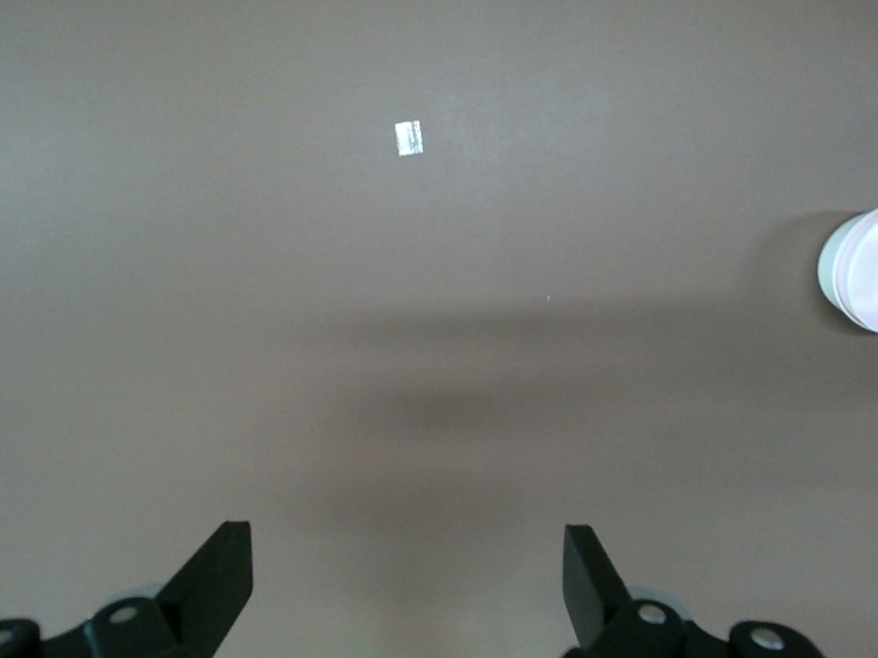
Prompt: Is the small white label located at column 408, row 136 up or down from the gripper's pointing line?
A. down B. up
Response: B

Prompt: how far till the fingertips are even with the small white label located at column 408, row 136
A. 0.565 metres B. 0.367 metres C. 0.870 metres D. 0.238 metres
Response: B

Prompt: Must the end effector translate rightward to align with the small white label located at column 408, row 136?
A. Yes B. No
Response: B

